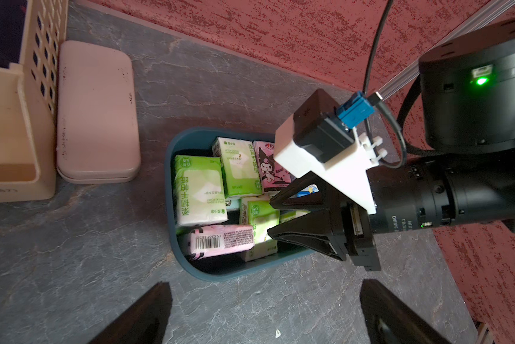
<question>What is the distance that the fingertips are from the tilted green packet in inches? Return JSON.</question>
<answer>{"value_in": 6.2}</answer>
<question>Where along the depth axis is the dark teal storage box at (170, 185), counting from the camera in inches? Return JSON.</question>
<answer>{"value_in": 7.9}</answer>
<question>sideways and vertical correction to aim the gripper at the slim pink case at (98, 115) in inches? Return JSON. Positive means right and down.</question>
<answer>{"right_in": -7.3, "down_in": -1.8}</answer>
